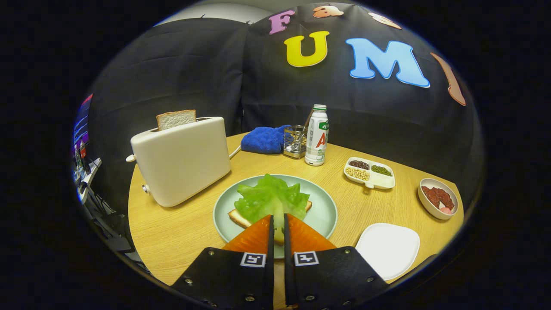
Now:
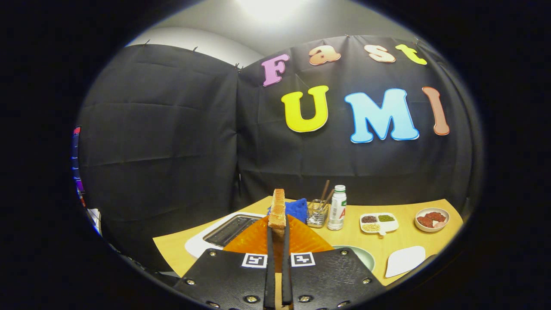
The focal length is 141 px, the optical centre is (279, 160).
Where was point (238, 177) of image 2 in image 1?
[241, 113]
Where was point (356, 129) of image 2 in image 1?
[356, 66]
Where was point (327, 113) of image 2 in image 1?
[327, 51]
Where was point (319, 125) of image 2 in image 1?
[318, 60]
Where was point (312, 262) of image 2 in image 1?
on the gripper
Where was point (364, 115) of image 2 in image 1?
[366, 55]
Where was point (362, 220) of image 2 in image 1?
[350, 163]
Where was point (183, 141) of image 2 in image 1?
[187, 82]
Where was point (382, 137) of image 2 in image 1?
[386, 76]
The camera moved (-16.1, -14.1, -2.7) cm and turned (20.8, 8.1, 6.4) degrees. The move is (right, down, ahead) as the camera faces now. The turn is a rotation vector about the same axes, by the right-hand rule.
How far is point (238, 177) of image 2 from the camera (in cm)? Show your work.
Same point in image 1: (241, 113)
Lens distortion: too large to triangulate
Depth ≈ 114.3 cm
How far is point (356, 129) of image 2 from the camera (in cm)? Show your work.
Same point in image 1: (356, 66)
Lens distortion: too large to triangulate
Depth ≈ 59.1 cm
